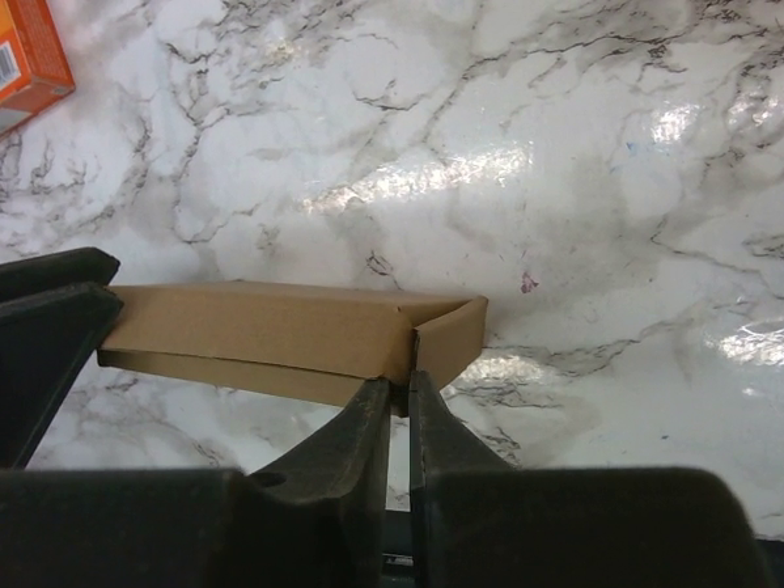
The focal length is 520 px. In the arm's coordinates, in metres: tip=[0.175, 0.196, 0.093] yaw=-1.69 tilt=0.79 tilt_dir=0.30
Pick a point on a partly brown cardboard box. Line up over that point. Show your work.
Partly brown cardboard box: at (278, 339)
Going straight down, the gripper lands at: (433, 363)
Gap right in the image ~ -0.039 m
Gap up in the image ~ 0.011 m
Image right, in the arm's axes = (cos(yaw), sin(yaw)) = (cos(-1.69), sin(-1.69)) = (-0.119, -0.993)
Image up, in the arm's axes = (-sin(yaw), cos(yaw)) = (0.993, -0.119)
Move = gap right * image right + gap up * image up = -0.039 * (-0.119, -0.993) + 0.011 * (0.993, -0.119) = (0.016, 0.037) m
Goal = tip + move = (0.175, 0.196) + (0.016, 0.037) = (0.191, 0.233) m
Length of the move = sqrt(0.016**2 + 0.037**2) = 0.040 m
Lined up already (within 0.02 m)? 0.040 >= 0.02, so no
